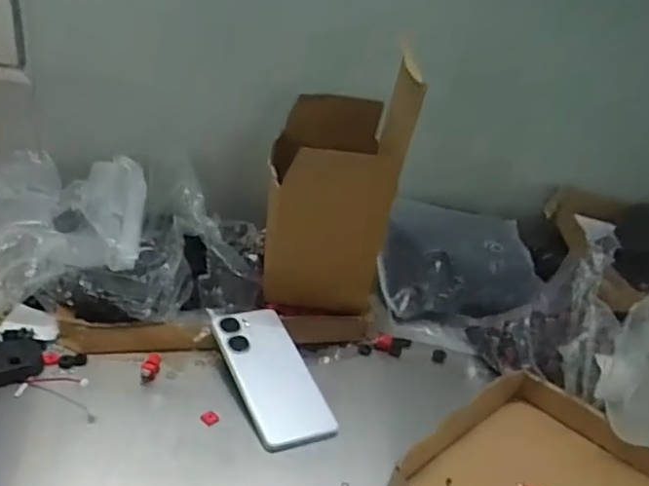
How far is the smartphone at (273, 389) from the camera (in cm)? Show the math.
Opposite edges: (240, 312), (306, 443)
True size across the line of sight ≈ 14.3 cm
Apparent size = sqrt((306 - 240)^2 + (443 - 312)^2) = 147 px
Focal length ≈ 580 px
Depth = focal length * true size / apparent size = 580 * 14.3 / 147 = 56.4 cm
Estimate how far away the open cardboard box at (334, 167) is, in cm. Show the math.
Opposite edges: (404, 50), (334, 313)
True size across the line of sight ≈ 30.3 cm
Apparent size = sqrt((404 - 334)^2 + (313 - 50)^2) = 272 px
Depth = focal length * true size / apparent size = 580 * 30.3 / 272 = 64.6 cm
